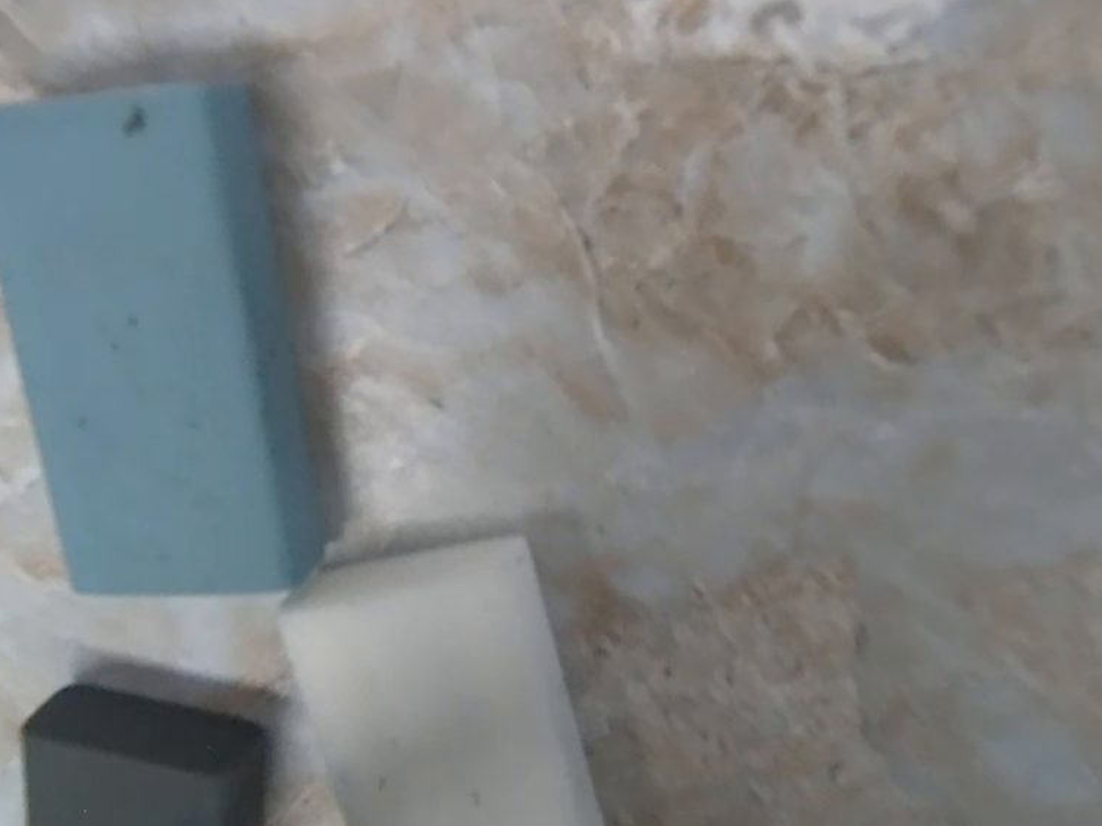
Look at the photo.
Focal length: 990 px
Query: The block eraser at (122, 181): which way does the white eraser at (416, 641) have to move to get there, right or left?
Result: Left
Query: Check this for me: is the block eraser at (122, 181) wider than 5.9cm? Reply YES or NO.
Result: NO
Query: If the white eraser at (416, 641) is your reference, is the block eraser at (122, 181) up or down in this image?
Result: Up
